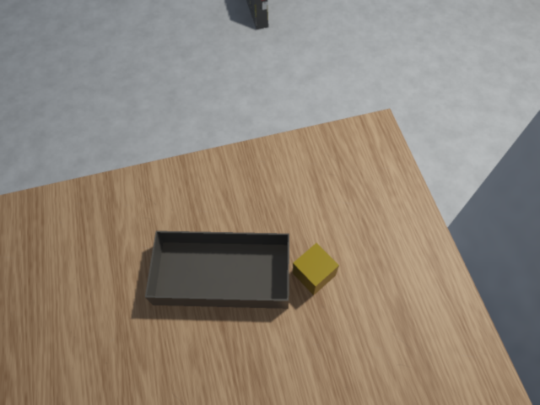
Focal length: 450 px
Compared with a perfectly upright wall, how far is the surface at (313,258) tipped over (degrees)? around 90 degrees
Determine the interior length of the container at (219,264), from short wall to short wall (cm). around 16.3 cm
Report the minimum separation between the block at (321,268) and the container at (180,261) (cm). around 0.4 cm
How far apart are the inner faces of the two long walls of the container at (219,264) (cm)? around 8.1 cm
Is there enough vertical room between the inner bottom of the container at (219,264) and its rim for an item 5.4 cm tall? no
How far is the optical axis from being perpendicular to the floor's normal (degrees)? around 62 degrees
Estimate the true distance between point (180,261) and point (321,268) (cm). around 18.2 cm
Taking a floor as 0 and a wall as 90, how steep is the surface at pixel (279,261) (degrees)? around 0 degrees
